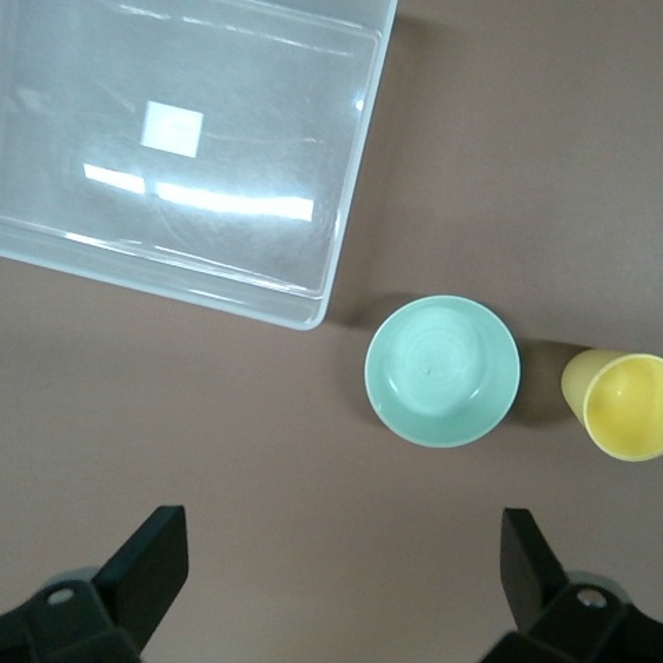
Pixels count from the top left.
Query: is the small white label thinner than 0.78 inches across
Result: No
